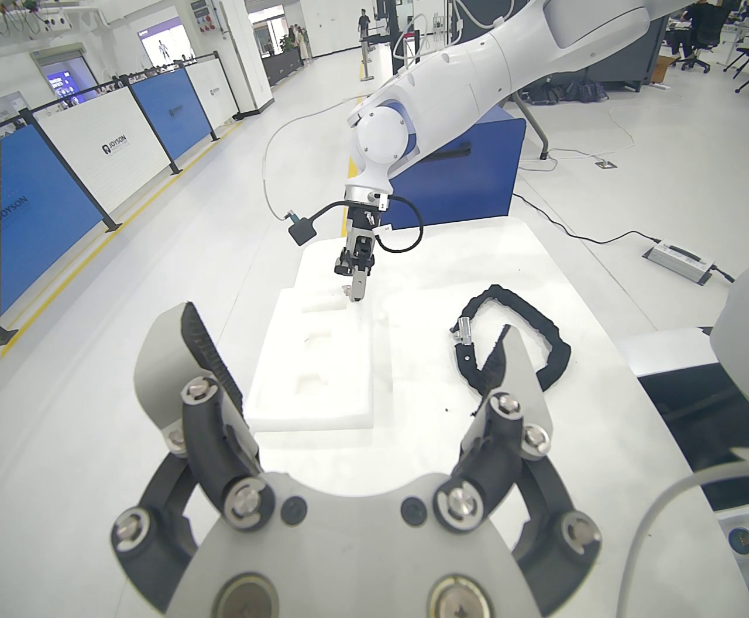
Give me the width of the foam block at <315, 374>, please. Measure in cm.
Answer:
19.8 cm
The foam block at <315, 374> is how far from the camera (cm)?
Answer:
47.0 cm
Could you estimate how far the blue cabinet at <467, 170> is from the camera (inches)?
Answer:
28.4 in
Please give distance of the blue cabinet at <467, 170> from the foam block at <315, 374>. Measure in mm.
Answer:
649 mm
